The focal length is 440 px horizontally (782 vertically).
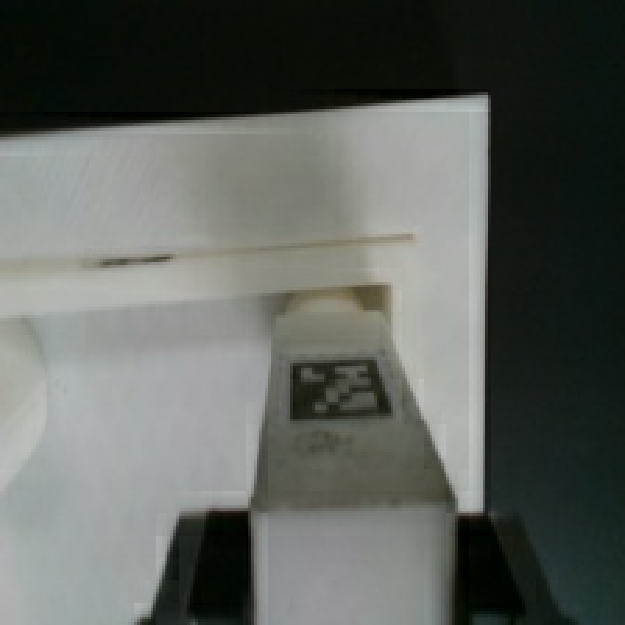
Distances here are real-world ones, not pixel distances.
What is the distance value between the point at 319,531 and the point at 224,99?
4.04 inches

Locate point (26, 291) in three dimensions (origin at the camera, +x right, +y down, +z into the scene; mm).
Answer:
(-84, -3, 128)

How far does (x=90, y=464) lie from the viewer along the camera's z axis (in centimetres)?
16.0

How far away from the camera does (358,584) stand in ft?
0.216

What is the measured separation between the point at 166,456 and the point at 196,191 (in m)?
0.064

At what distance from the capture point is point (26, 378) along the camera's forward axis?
148 mm

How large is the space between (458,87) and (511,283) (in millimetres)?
42

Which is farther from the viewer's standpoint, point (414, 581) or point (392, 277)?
point (392, 277)

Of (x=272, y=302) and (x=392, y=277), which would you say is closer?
(x=392, y=277)

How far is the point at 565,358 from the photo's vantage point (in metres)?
0.156

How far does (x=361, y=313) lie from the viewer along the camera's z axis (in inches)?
5.07

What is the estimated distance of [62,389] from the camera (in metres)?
0.156

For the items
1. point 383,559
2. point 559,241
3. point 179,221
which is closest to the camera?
point 383,559

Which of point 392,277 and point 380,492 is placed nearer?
point 380,492

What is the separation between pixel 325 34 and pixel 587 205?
93 millimetres

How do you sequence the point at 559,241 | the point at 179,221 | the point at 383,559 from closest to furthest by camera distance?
1. the point at 383,559
2. the point at 179,221
3. the point at 559,241

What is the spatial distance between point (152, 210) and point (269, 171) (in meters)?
0.033

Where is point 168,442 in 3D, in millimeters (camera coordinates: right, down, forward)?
(-53, 27, 158)

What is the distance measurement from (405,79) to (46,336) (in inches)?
5.20

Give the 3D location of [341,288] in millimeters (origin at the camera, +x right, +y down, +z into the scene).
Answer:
(7, -3, 128)

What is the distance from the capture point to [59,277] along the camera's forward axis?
0.127m

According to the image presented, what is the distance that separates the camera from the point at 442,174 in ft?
0.400

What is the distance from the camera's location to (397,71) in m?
0.143
